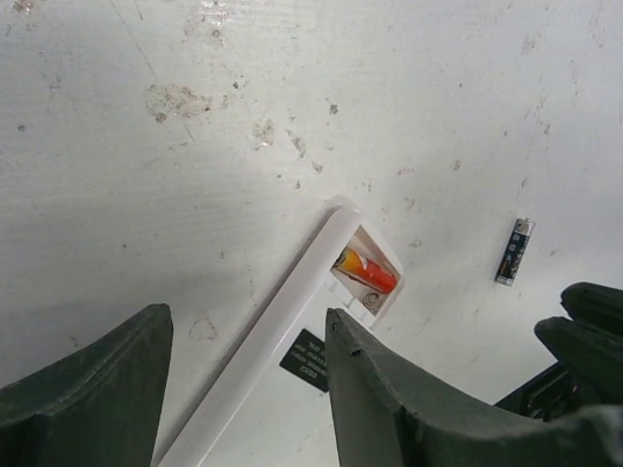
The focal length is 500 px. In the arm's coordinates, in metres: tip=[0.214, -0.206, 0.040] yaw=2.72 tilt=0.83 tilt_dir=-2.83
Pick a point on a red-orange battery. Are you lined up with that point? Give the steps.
Red-orange battery: at (355, 264)
Spot straight below the gripper: (190, 279)
Offset right in the image ≈ 0.068 m
Offset up in the image ≈ -0.006 m, ignoring height (the point only appears above the landing spot because of the viewpoint)
Image right, in the arm's axes = (cos(yaw), sin(yaw)) = (cos(2.72), sin(2.72)) = (-0.912, 0.409)
Image up, in the arm's axes = (-sin(yaw), cos(yaw)) = (-0.409, -0.912)
Move = offset right · image right + offset up · image up = 0.068 · (-0.912, 0.409) + (-0.006) · (-0.409, -0.912) = (-0.060, 0.033) m
Goal = tip + move = (0.214, -0.206) + (-0.060, 0.033) = (0.154, -0.173) m
Length of the move = √((-0.060)² + 0.033²) = 0.068 m
Lined up (within 0.02 m)? 0.068 ≥ 0.02, so no
